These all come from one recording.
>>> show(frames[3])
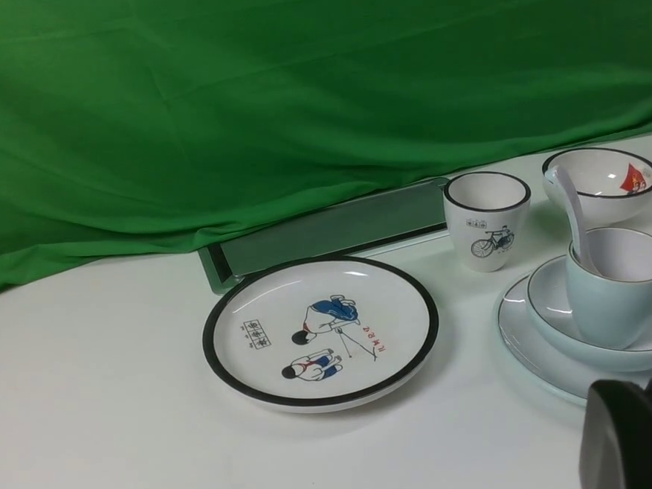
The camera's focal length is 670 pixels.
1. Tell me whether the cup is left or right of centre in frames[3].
right
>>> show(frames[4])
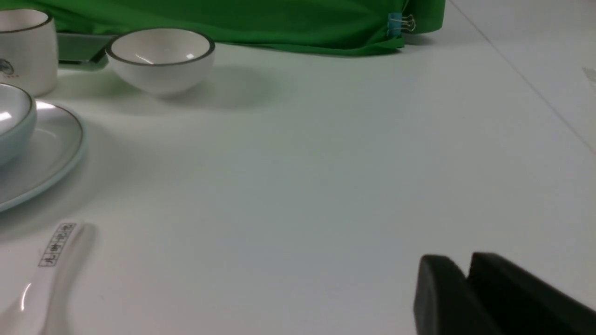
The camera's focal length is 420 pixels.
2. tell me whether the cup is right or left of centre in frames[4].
left
